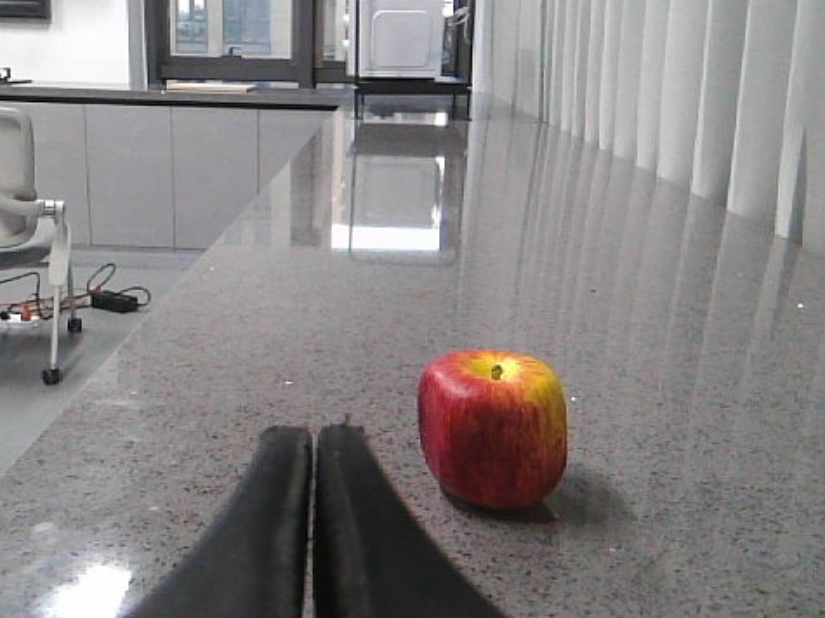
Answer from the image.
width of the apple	6.6 centimetres
